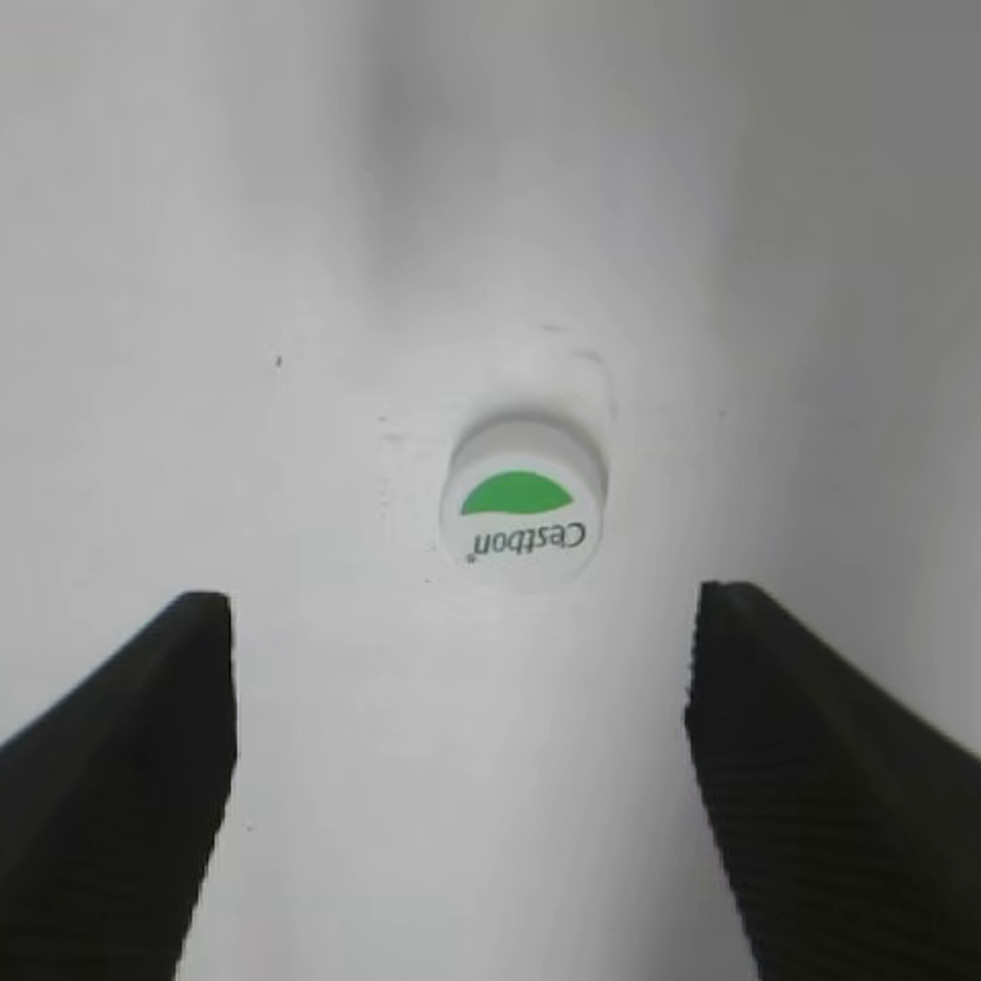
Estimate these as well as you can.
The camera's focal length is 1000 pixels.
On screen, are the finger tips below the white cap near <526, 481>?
yes
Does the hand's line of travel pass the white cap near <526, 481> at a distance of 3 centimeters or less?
yes
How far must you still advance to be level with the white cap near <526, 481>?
about 6.3 centimeters
